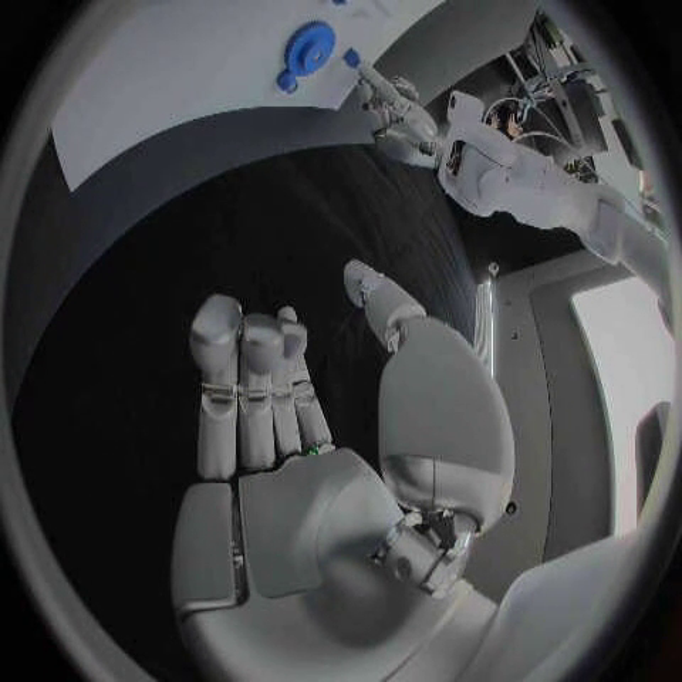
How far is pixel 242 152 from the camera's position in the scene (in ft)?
0.741

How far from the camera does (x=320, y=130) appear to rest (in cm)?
30.8

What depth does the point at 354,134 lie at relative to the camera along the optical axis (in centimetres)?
40.9

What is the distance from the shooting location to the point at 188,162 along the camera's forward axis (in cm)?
16.0

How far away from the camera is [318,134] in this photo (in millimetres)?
321

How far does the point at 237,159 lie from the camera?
23.3 cm
